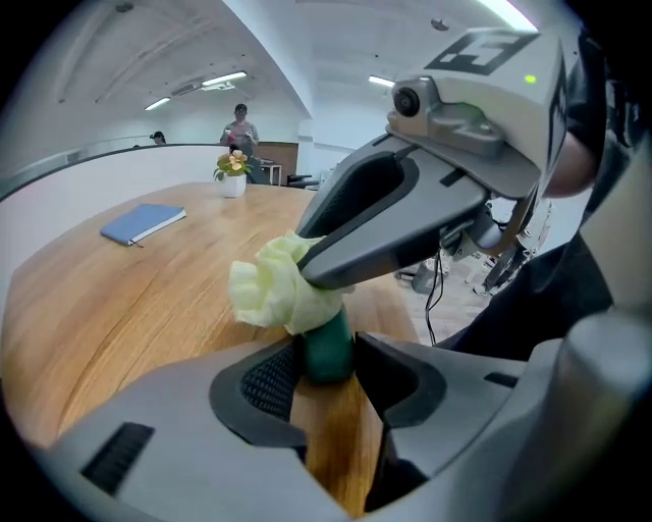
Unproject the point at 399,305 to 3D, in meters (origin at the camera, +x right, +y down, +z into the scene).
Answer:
(0.086, 0.053, 0.165)

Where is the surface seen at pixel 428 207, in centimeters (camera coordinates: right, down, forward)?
(5.5, -2.8, 7.1)

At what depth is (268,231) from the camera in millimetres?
267

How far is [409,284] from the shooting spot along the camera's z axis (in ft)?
4.916

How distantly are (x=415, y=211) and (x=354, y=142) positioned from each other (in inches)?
203.25

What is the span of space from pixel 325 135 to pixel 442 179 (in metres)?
5.155

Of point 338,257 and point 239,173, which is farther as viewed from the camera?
point 239,173

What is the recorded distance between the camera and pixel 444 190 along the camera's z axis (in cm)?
6.8

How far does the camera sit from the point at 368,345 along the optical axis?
0.066 metres

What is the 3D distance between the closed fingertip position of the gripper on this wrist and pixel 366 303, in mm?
63

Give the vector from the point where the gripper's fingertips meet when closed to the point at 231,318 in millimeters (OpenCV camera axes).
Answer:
(-88, -3, 6)

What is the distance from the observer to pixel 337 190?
0.369ft

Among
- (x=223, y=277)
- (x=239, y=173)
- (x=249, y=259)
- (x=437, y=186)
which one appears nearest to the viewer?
(x=437, y=186)

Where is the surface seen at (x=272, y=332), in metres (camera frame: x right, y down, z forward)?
(-0.043, 0.059, 0.114)

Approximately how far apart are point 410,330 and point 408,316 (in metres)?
0.019

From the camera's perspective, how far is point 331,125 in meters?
3.622

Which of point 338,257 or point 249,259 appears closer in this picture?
point 338,257

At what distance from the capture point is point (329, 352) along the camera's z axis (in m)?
0.074

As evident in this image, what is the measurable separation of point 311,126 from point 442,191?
524.6 centimetres

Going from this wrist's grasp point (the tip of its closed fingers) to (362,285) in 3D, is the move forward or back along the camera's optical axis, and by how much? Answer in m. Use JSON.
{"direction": "forward", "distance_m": 0.075}

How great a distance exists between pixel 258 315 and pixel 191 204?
0.475m

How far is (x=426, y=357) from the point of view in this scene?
0.043 meters

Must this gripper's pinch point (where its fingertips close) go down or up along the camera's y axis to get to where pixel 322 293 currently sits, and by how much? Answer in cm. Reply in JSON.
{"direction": "up", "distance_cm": 3.0}

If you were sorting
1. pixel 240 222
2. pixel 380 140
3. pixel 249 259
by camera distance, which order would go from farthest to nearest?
pixel 240 222, pixel 249 259, pixel 380 140

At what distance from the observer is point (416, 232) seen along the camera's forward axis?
72mm

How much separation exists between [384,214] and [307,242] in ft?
0.183

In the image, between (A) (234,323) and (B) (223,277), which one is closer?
(A) (234,323)
